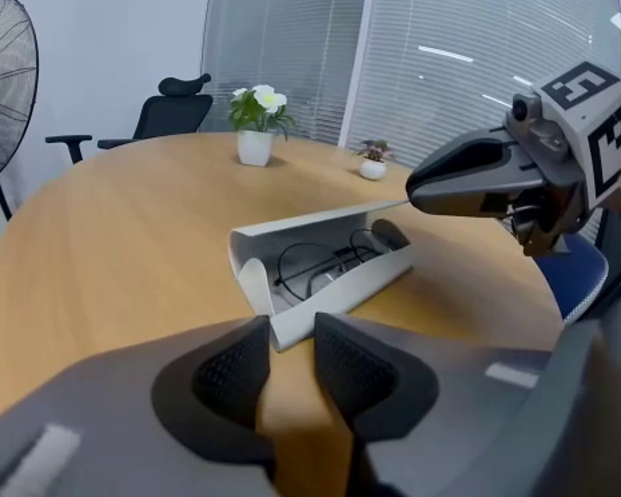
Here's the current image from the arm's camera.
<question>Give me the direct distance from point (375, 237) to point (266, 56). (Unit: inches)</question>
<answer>Approx. 44.9 inches.</answer>
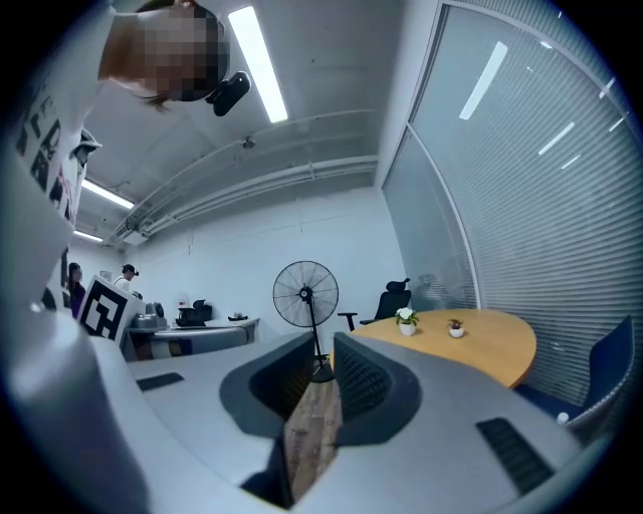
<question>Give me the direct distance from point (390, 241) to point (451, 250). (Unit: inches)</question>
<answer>Approx. 45.8 inches.</answer>
